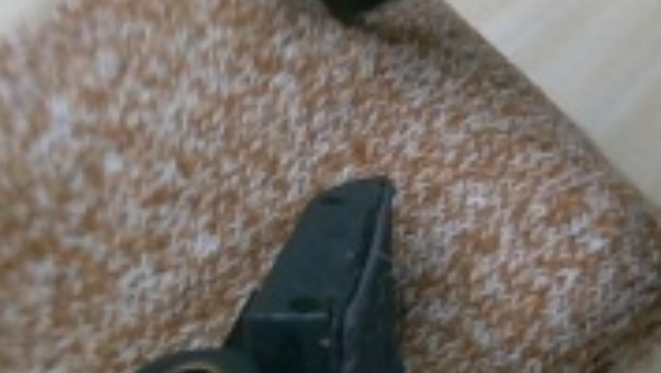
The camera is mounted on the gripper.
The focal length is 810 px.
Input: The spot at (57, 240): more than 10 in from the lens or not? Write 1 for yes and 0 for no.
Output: 0
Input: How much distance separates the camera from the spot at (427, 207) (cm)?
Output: 12 cm
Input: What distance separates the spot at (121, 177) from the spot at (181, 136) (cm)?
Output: 1 cm
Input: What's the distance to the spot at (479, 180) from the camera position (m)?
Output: 0.12 m
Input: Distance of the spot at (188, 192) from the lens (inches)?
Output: 5 in
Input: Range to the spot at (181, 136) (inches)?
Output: 5 in
